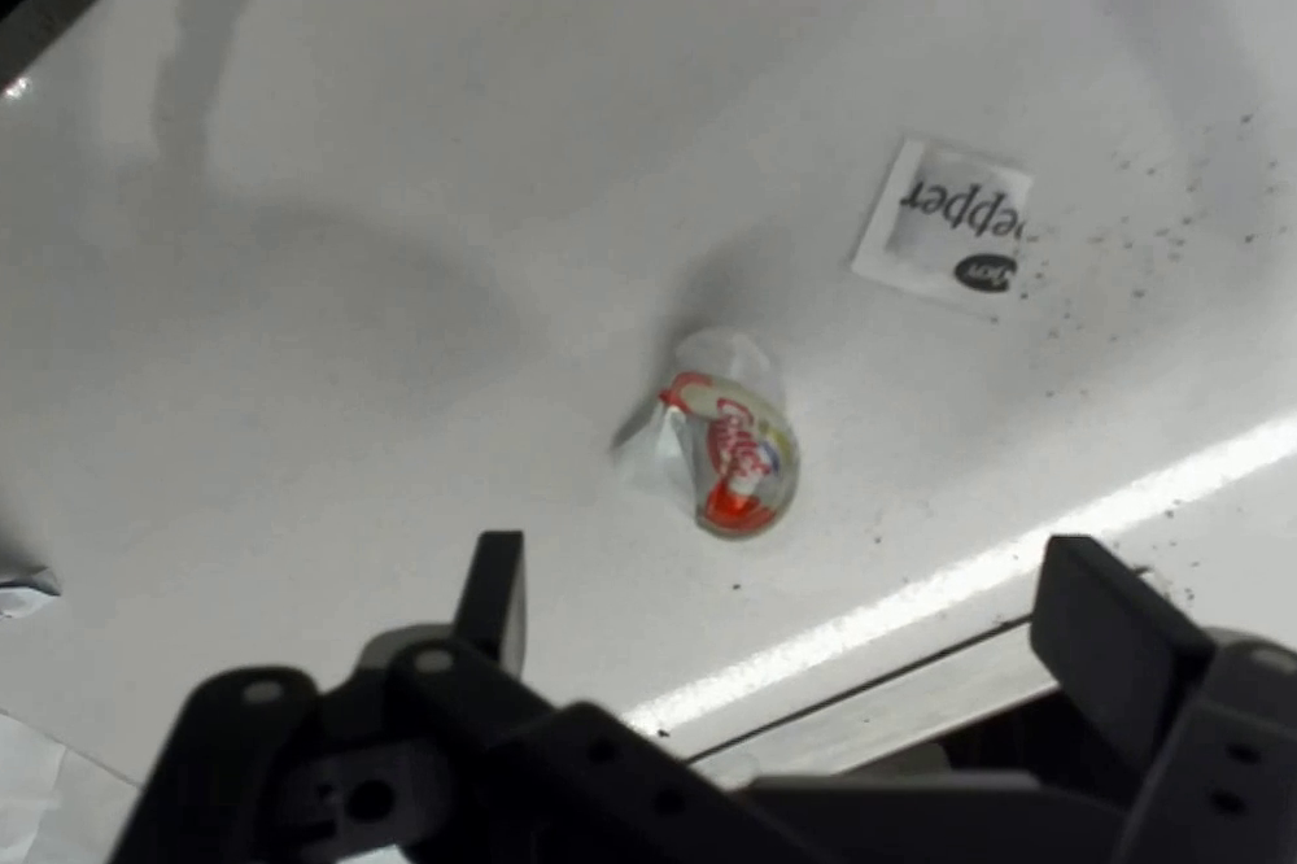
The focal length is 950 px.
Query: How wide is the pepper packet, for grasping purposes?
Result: About 2.8 centimeters.
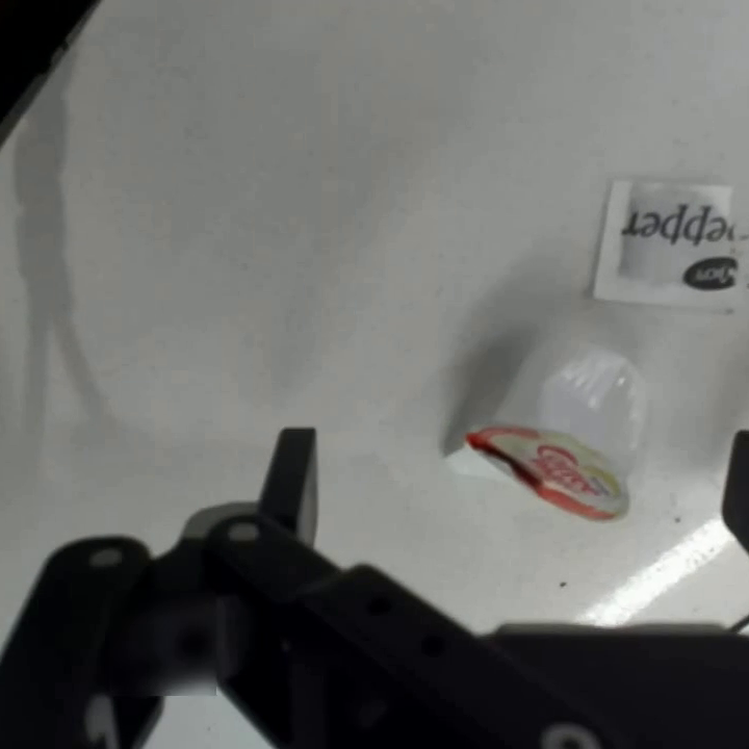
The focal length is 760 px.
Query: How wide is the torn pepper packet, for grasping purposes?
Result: About 2.8 centimeters.
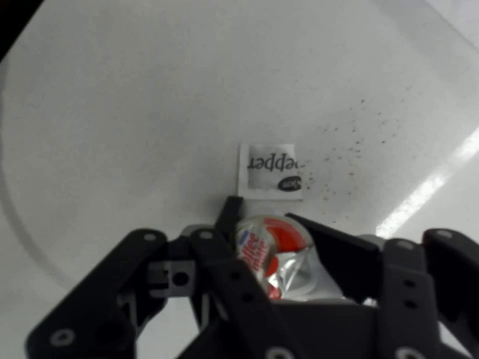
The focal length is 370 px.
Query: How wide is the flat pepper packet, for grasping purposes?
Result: About 2.8 centimeters.
